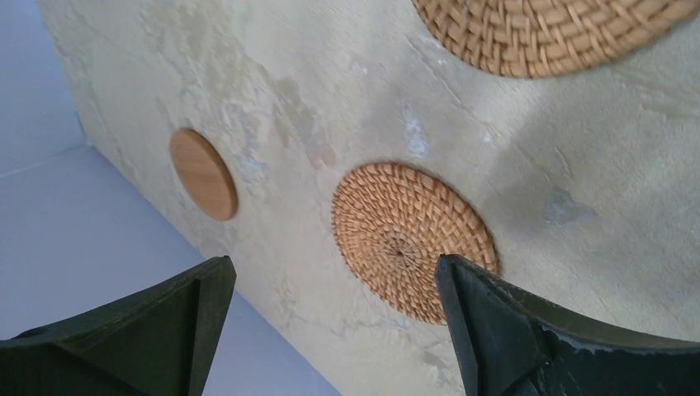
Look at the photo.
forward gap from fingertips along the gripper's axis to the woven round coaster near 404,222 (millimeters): 40
